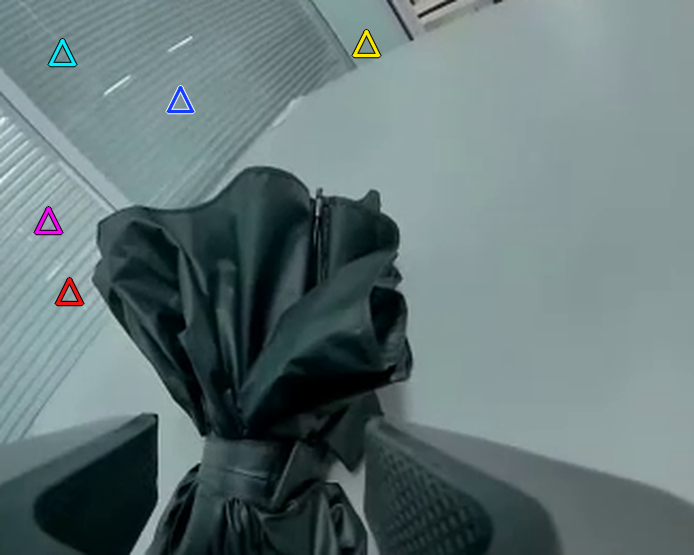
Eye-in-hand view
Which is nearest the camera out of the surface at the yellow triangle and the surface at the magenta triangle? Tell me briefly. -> Going with the surface at the magenta triangle.
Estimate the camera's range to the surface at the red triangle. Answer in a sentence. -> Its depth is about 44.2 centimetres.
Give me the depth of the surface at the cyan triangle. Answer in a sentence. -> I'd estimate 38.6 centimetres.
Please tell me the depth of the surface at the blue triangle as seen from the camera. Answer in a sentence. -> The depth is 59.8 centimetres.
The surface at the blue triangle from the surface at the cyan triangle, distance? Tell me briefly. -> Around 27.3 centimetres.
